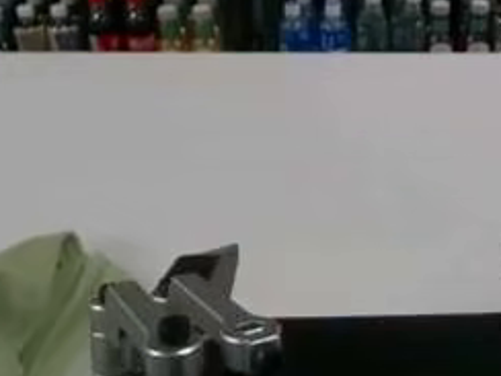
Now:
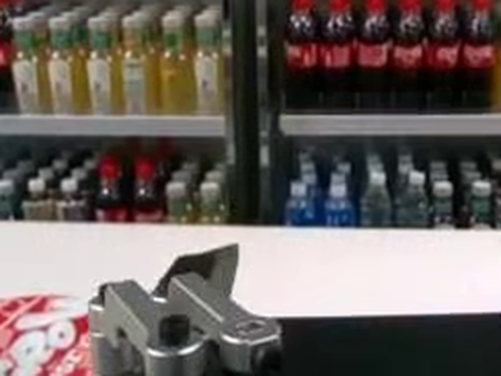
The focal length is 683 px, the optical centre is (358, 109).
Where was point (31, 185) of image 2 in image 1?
[20, 12]
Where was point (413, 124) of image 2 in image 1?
out of view
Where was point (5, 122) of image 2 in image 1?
out of view
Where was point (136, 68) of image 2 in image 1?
out of view
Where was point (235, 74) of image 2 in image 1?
out of view
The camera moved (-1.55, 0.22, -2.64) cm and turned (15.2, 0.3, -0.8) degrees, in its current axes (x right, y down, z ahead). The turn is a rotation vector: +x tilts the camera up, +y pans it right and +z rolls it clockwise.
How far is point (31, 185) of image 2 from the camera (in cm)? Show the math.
In image 1: (20, 12)
Lens distortion: small
With the camera's turn undone = (20, 12) rotated by (-15.2, -0.3, 0.8) degrees = (17, 190)
Shift in x = 17 - 31 = -14 px
Pixels from centre = 17 - 358 = -341 px
Depth = (focal length · move right - pixels from centre · move ahead) / shift = (683 · (-1.55) - (-341) · (-2.64)) / (-14) = (-1058.65 - 900.24) / (-14) = -1958.89 / (-14) = 139.9 cm
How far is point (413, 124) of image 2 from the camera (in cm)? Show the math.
In image 1: out of view, so can't triangulate
Estimated depth ≈ 135.5 cm
